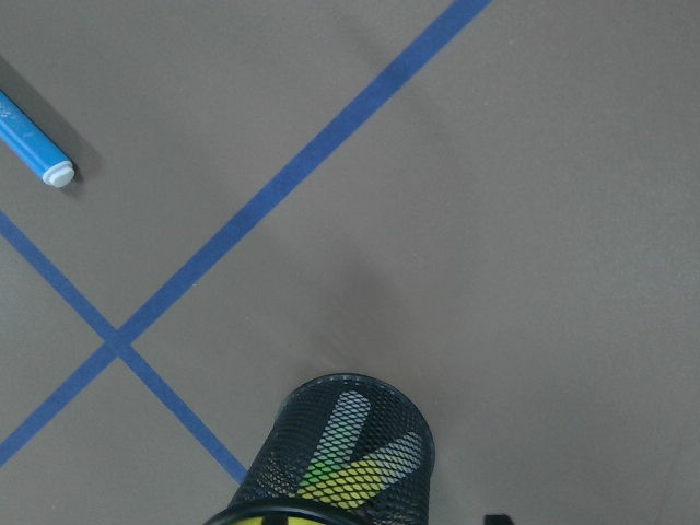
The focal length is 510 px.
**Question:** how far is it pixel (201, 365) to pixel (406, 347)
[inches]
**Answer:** about 4.1 inches

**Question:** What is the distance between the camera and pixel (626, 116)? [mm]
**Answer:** about 198 millimetres

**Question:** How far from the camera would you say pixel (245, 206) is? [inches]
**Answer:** about 9.2 inches

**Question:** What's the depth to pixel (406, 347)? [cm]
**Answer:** about 23.8 centimetres

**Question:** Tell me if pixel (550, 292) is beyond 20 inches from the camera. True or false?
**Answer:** false

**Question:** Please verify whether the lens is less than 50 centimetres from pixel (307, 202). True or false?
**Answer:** true

